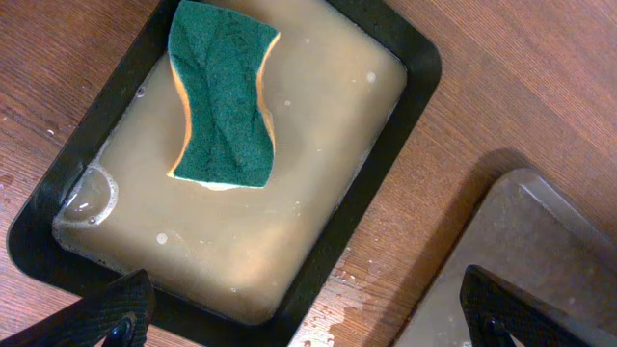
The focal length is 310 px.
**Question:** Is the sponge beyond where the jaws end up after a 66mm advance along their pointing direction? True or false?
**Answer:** true

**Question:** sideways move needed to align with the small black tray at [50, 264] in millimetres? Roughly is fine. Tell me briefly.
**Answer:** 161mm to the left, roughly.

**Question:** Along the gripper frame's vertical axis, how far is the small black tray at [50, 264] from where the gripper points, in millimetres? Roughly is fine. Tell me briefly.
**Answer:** Shift 64mm down.

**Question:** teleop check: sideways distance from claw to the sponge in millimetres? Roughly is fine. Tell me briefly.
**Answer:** My estimate is 55mm to the left.

